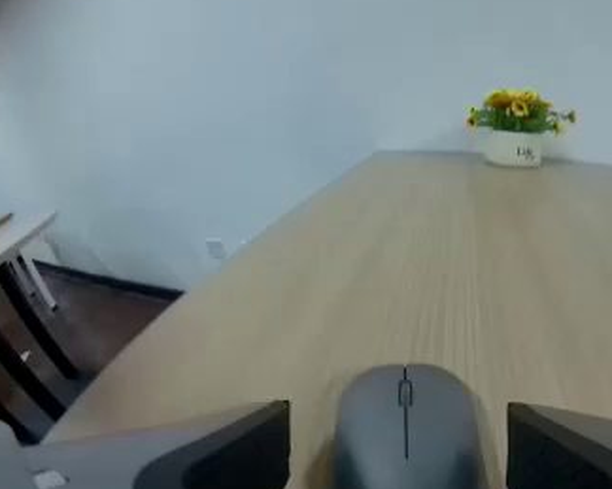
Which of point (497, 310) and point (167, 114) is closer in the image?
point (497, 310)

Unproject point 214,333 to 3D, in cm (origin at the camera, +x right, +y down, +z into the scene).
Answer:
(-7.0, 6.4, 21.4)

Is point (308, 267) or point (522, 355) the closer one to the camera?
point (522, 355)

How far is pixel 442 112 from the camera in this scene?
0.664 m

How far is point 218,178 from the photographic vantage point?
1.131m

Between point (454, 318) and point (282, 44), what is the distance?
91.4cm

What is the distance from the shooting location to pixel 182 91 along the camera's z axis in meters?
1.033

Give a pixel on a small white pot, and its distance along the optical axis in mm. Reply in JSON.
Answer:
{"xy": [512, 146], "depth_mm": 474}

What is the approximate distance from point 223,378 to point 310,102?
83.1 cm

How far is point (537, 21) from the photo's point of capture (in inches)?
17.48

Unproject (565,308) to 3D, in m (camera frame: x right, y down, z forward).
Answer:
(0.184, 0.045, 0.145)

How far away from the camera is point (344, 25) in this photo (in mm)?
687

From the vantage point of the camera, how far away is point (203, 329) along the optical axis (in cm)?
22.1

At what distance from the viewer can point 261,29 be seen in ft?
2.621

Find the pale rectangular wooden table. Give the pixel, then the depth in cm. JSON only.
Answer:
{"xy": [594, 263], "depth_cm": 17.7}

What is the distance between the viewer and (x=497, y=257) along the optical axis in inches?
8.71

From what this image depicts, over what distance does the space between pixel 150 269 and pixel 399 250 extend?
173.3 centimetres

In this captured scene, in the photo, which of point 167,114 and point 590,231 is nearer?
point 590,231

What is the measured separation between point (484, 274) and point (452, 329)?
75mm
